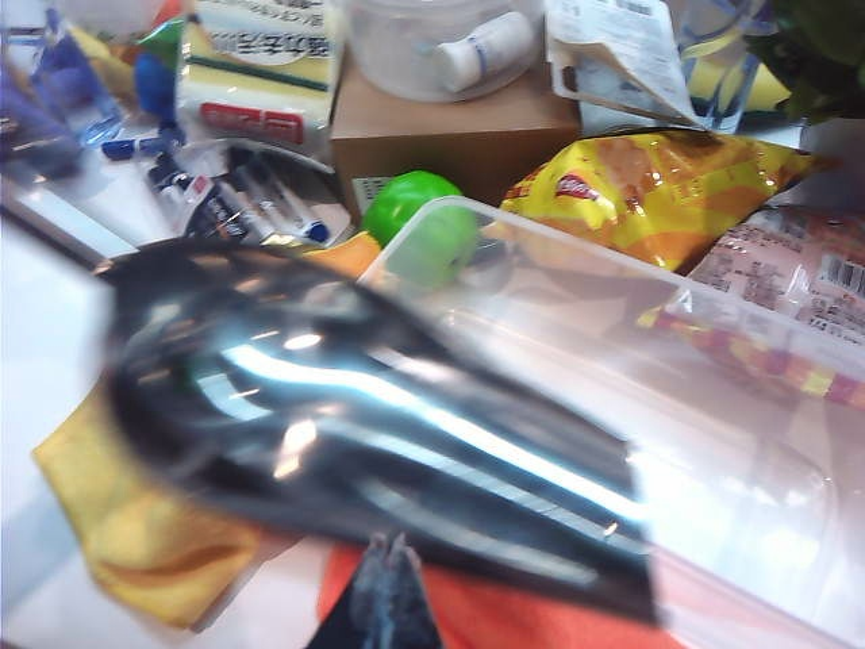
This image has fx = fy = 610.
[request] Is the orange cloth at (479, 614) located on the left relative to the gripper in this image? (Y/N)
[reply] N
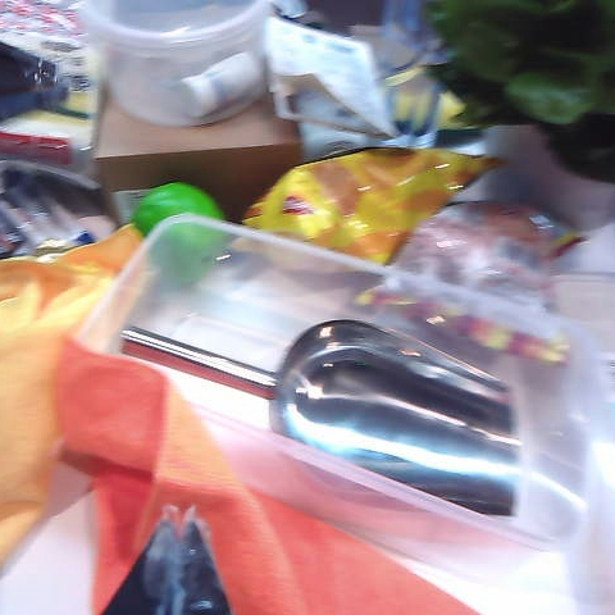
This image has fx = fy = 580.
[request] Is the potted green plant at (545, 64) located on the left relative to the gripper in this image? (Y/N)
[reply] N
